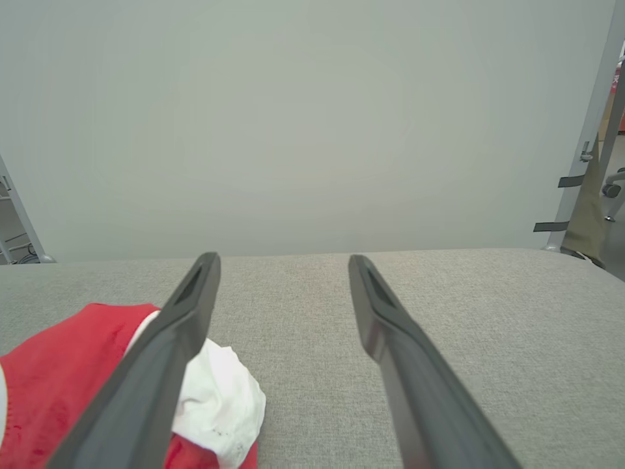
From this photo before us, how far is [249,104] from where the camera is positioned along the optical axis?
580mm

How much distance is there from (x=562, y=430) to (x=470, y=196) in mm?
501

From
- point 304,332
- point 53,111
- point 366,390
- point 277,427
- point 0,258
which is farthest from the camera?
point 0,258

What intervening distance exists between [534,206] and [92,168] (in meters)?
0.92

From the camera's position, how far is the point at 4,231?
62.13 inches

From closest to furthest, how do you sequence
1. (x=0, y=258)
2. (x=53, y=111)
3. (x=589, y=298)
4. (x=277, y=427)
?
(x=277, y=427), (x=589, y=298), (x=53, y=111), (x=0, y=258)

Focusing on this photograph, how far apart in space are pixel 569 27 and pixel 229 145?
1.934 ft

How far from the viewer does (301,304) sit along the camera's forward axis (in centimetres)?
35.1

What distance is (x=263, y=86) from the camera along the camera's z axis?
56.7 centimetres

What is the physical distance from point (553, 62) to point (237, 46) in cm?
51.9

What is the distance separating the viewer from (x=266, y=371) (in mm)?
268

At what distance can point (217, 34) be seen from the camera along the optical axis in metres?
0.53

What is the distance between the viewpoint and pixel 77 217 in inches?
27.41

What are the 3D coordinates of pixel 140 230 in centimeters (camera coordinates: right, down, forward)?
(-40.3, -1.0, 70.6)

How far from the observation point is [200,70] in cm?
55.4

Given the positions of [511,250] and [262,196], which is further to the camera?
[262,196]

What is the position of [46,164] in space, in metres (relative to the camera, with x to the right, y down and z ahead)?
(-0.595, -0.158, 0.637)

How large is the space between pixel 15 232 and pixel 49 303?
1.76 m

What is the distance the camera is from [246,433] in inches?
7.05

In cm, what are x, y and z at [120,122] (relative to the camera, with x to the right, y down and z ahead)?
(-38.5, -22.6, 59.5)

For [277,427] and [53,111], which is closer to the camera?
[277,427]

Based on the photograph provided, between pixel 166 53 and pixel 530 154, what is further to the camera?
pixel 530 154

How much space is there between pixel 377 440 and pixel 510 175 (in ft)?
1.94
